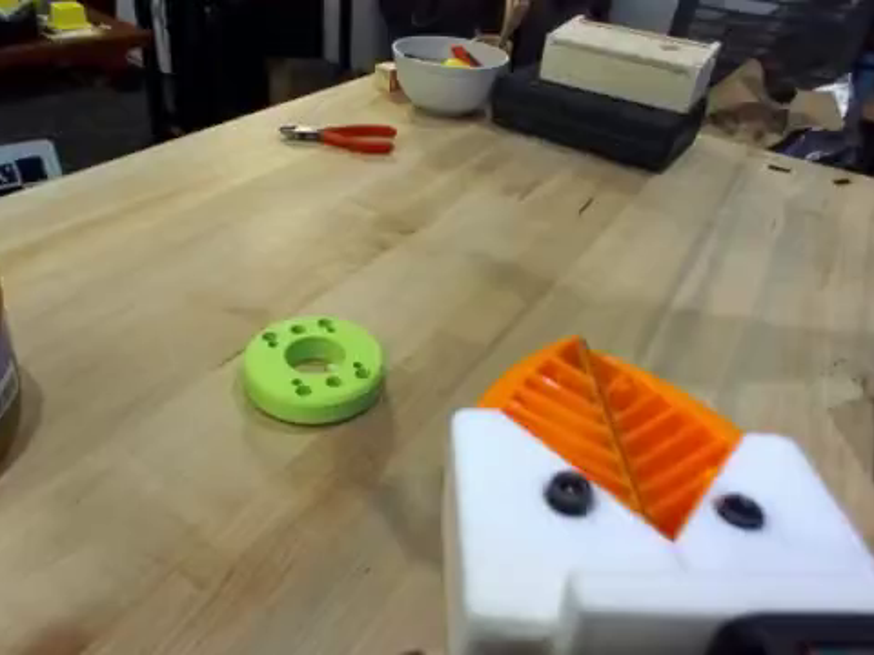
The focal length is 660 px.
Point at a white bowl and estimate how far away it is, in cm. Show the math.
Position in the image: (448, 73)
Opposite edges: (397, 73), (494, 79)
Apparent size = sqrt((494 - 397)**2 + (79 - 73)**2) = 97 px
Physical size ~ 12.3 cm
Distance from the camera = focal length * physical size / apparent size = 660 * 12.3 / 97 = 83.7 cm
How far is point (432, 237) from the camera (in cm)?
59.9
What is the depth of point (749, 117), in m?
1.081
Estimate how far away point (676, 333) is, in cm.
50.6
